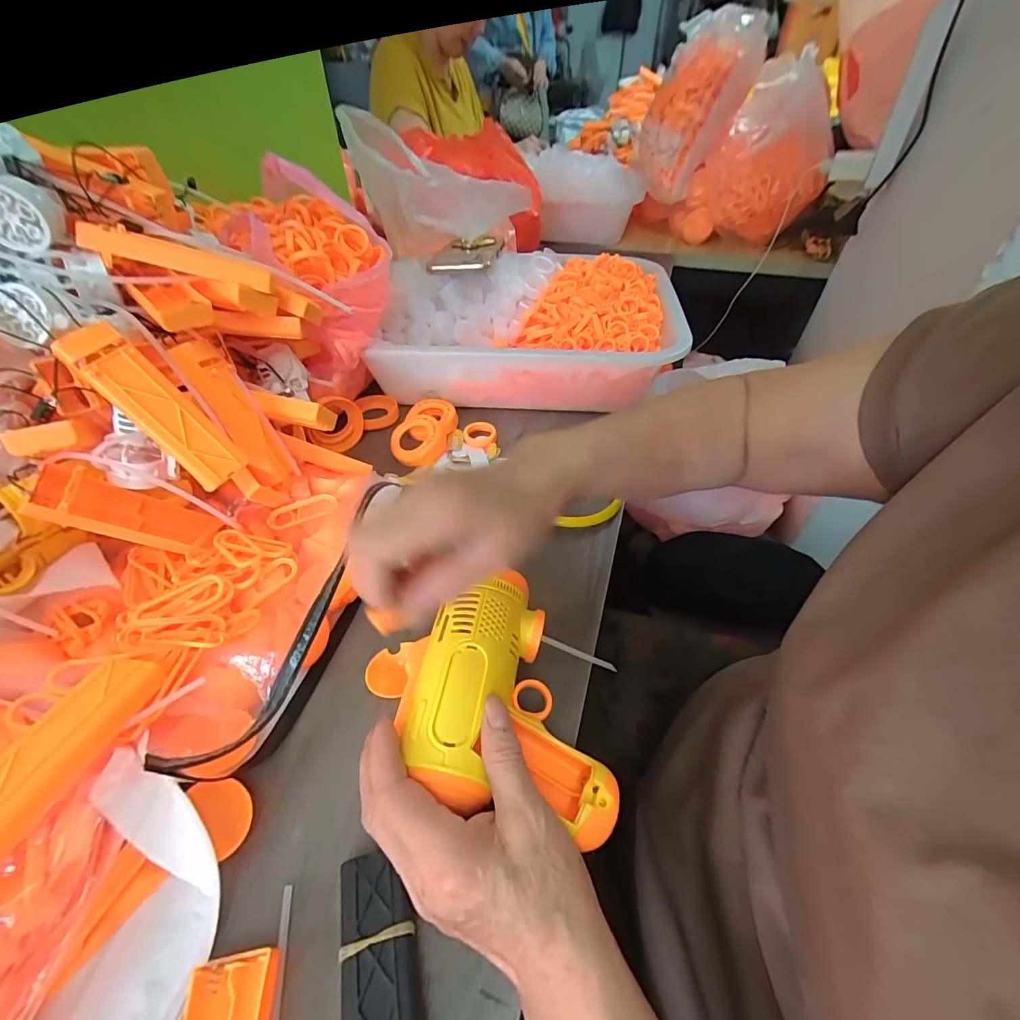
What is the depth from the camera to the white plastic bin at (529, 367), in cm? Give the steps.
Opposite edges: (382, 390), (677, 297)
Physical size across the line of sight ≈ 37.5 cm
Apparent size = √((677 − 382)² + (390 − 297)²) = 309 px
Focal length ≈ 440 px
Distance = focal length × physical size / apparent size = 440 × 37.5 / 309 = 53.4 cm
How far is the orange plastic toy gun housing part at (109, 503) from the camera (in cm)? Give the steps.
Opposite edges: (35, 482), (216, 532)
Physical size across the line of sight ≈ 13.0 cm
Apparent size = √((216 − 35)² + (532 − 482)²) = 188 px
Distance = focal length × physical size / apparent size = 440 × 13.0 / 188 = 30.4 cm
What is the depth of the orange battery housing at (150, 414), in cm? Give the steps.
Opposite edges: (68, 333), (235, 475)
Physical size across the line of sight ≈ 13.9 cm
Apparent size = √((235 − 68)² + (475 − 333)²) = 219 px
Distance = focal length × physical size / apparent size = 440 × 13.9 / 219 = 27.9 cm
